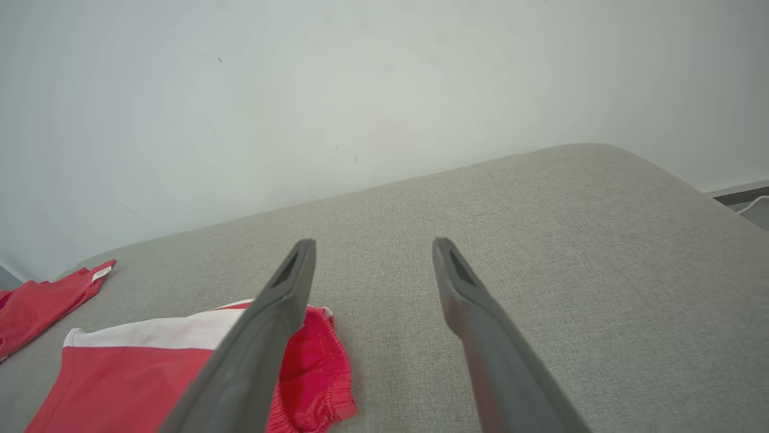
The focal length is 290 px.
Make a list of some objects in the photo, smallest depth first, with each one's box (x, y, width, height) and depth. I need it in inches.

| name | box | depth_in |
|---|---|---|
| red cloth | [266, 307, 91, 126] | 7.7 |
| red and white garment | [27, 300, 330, 132] | 10.3 |

